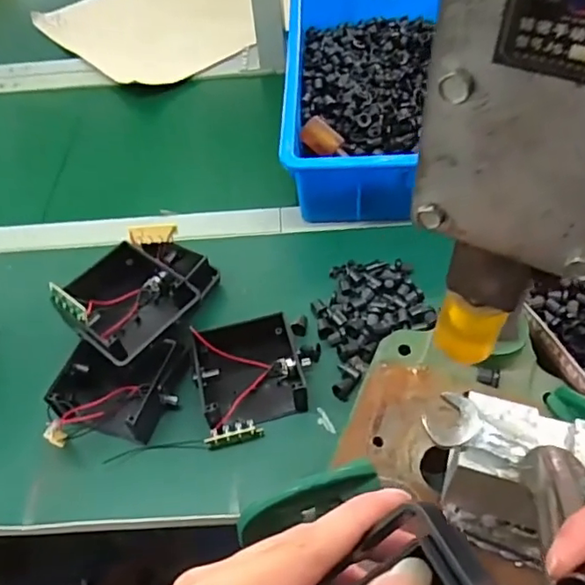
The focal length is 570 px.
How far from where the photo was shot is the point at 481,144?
18.8 centimetres

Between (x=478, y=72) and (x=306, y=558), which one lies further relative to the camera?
(x=306, y=558)

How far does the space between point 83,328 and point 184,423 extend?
11.7 centimetres

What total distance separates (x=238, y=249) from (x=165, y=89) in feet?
1.21

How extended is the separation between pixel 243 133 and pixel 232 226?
30.3cm

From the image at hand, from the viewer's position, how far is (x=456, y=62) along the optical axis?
0.17 metres

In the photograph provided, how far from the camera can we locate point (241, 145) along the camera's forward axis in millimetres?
880

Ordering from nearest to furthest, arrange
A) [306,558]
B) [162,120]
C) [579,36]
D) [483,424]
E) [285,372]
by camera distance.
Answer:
[579,36]
[306,558]
[483,424]
[285,372]
[162,120]

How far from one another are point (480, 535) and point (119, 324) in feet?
1.08

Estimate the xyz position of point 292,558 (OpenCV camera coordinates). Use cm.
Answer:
(0.0, 9.4, 20.0)

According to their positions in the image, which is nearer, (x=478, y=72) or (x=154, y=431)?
(x=478, y=72)

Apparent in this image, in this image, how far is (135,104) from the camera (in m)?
0.84

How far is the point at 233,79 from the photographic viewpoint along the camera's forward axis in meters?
0.84

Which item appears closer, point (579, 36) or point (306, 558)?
point (579, 36)

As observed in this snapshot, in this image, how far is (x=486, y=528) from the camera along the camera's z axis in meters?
0.37

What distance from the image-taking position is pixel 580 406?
1.398 ft

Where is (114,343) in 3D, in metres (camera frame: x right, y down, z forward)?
(-0.144, 0.041, 0.460)

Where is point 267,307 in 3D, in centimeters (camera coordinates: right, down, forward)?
(-2.4, 1.5, 54.9)

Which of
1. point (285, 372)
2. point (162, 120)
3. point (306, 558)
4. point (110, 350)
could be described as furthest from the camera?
point (162, 120)

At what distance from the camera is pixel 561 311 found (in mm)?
505

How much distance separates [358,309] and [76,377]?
0.852 ft

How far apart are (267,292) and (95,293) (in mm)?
162

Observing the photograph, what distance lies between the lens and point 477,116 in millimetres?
182
